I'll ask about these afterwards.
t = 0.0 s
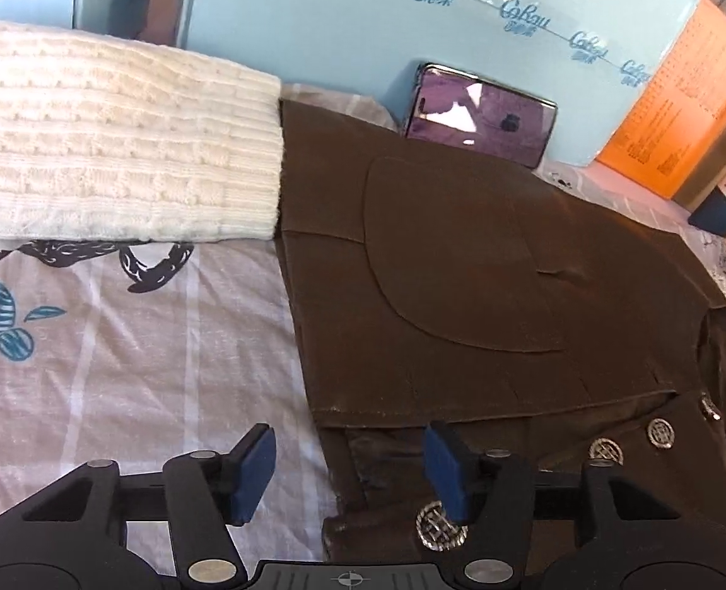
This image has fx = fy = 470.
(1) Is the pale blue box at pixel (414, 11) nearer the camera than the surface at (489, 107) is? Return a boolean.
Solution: true
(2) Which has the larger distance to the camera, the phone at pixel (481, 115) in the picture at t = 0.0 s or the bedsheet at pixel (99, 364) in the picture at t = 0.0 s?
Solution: the phone
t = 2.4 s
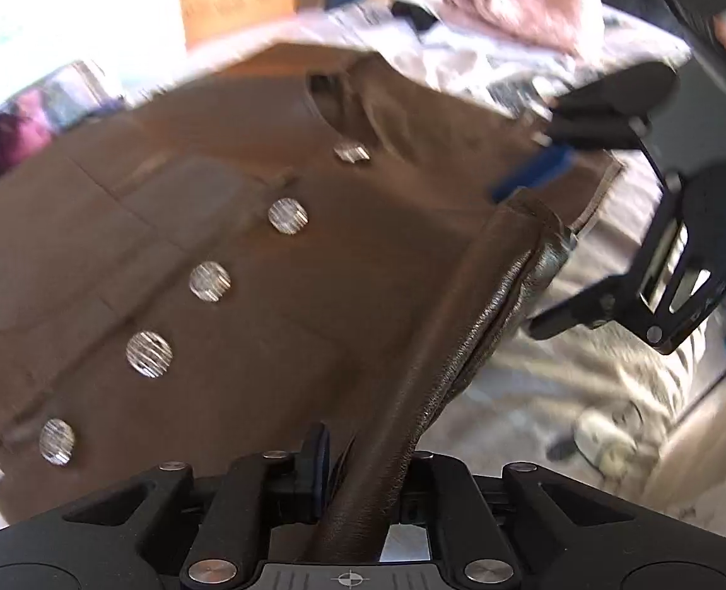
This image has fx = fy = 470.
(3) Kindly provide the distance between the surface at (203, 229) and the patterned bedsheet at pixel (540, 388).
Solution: 213 millimeters
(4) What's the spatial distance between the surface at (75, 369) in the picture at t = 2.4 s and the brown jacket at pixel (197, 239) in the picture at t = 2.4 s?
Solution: 107 millimeters
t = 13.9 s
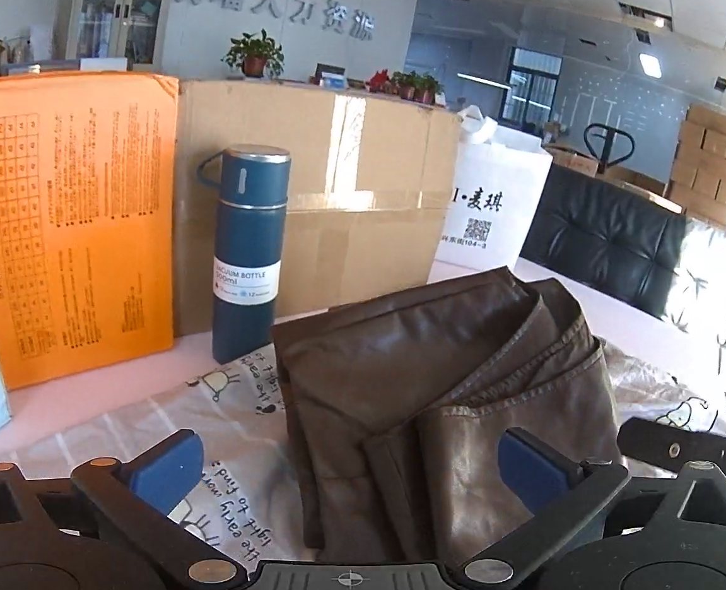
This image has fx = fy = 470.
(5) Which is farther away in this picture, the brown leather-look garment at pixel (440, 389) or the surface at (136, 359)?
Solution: the surface at (136, 359)
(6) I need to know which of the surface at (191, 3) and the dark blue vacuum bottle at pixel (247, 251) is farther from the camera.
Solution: the surface at (191, 3)
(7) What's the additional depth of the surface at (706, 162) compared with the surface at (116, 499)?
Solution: 2926 millimeters
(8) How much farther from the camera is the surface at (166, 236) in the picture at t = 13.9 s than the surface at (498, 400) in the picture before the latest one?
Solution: 220 millimeters
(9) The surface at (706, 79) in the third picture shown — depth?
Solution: 4353 millimeters
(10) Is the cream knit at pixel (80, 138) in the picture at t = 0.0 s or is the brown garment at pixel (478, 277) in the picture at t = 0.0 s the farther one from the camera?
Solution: the brown garment
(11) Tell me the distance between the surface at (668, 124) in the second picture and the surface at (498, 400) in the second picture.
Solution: 163 millimeters
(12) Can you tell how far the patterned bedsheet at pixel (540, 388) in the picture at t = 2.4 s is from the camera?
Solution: 219 millimeters
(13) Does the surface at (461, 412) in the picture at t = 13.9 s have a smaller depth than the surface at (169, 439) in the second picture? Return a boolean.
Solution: false
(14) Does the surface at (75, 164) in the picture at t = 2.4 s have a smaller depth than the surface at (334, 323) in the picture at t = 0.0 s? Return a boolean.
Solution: false
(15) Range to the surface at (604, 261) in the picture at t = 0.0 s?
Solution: 343 millimeters
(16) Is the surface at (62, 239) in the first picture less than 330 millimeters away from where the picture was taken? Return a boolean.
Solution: true
